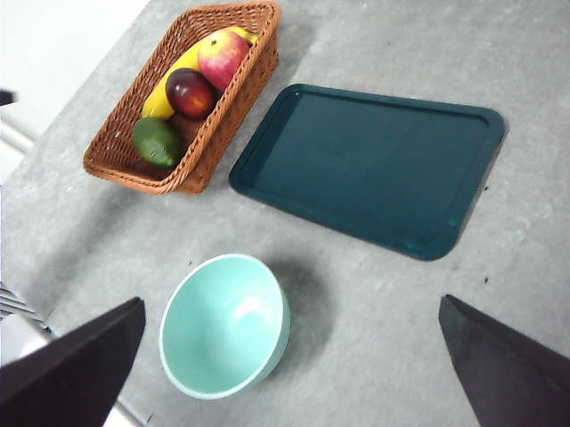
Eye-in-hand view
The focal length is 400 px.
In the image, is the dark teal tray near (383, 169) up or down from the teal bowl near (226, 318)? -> up
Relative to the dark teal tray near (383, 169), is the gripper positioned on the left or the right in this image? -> left
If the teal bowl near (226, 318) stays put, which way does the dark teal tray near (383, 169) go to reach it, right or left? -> left
